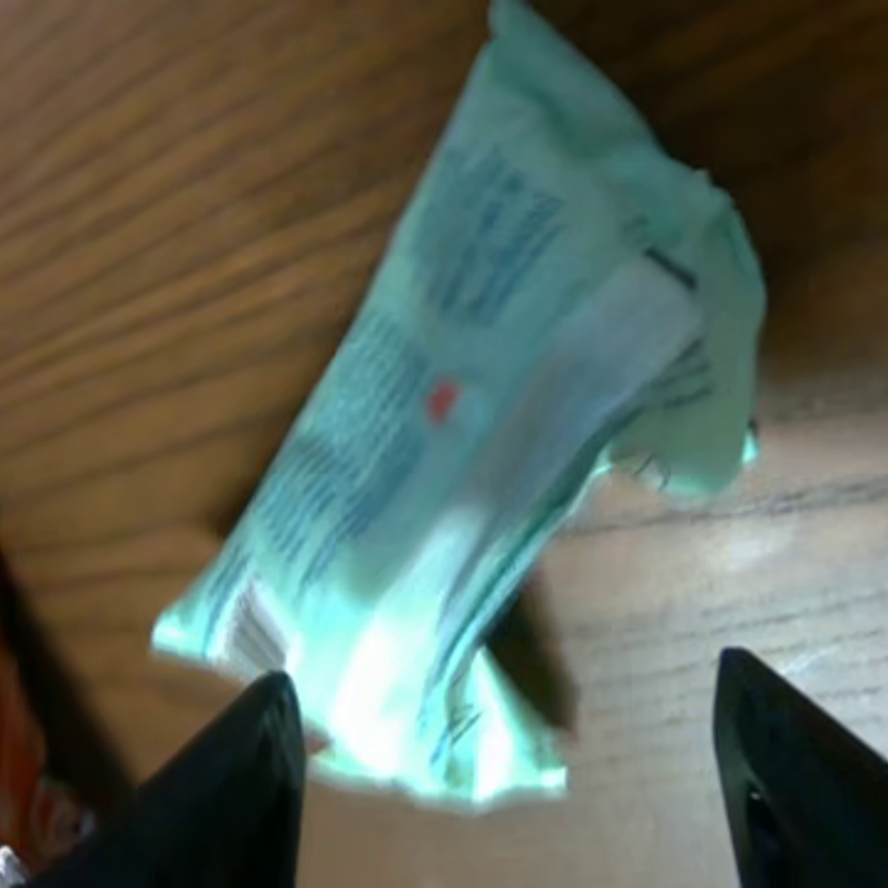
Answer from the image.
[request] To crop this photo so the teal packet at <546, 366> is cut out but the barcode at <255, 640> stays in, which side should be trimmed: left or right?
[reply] right
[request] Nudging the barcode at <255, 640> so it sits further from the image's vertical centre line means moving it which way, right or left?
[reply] left
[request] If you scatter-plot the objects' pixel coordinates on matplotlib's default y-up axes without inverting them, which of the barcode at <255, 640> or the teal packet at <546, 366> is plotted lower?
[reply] the teal packet
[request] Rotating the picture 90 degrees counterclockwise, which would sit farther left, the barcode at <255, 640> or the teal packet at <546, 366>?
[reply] the teal packet
